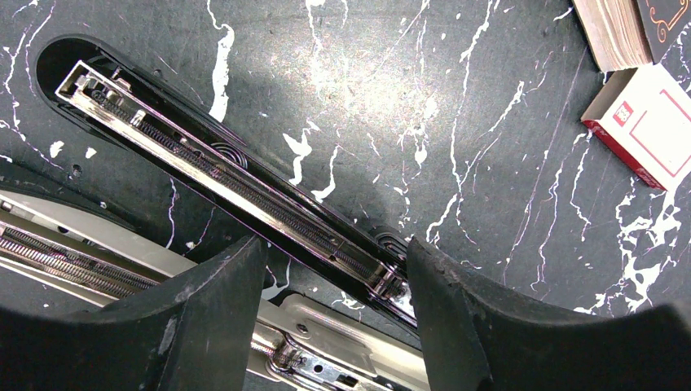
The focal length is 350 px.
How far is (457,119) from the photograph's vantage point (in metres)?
0.164

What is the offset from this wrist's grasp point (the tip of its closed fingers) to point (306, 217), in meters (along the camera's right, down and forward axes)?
(-0.012, -0.010, 0.003)

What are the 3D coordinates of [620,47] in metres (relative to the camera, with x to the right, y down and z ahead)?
(0.125, -0.067, 0.155)

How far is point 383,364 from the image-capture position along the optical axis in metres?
0.171

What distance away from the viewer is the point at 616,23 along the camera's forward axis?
0.490 ft

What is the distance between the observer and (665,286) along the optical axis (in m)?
0.220

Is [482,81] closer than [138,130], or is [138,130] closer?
[138,130]

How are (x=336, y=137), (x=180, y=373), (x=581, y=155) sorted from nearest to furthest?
1. (x=180, y=373)
2. (x=336, y=137)
3. (x=581, y=155)

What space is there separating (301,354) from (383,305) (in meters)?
0.045

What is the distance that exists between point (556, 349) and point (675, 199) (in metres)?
0.229

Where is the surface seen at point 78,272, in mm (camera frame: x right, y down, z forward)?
(-92, 26, 123)

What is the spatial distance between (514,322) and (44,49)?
0.169m

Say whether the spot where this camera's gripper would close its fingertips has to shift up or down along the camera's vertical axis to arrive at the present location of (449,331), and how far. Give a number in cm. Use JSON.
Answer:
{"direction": "down", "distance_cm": 1.7}

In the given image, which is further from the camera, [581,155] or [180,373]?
[581,155]

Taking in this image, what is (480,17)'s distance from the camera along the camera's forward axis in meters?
0.154

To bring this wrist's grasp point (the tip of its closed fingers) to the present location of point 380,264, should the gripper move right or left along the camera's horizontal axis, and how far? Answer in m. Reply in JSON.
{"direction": "right", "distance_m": 0.021}

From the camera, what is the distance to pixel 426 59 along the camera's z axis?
15.4 cm

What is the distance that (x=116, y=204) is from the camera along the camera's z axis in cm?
14.4

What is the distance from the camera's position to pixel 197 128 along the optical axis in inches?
5.42

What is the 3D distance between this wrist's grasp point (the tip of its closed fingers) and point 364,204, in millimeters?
27

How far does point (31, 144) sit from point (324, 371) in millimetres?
146

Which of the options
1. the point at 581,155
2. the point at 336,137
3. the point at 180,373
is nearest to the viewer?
the point at 180,373

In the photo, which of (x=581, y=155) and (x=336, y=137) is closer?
(x=336, y=137)

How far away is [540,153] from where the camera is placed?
178 mm

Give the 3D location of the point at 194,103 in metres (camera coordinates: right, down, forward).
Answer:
(-0.058, -0.038, 0.140)

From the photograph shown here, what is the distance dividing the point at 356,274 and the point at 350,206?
3.1 cm

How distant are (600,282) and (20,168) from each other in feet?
0.969
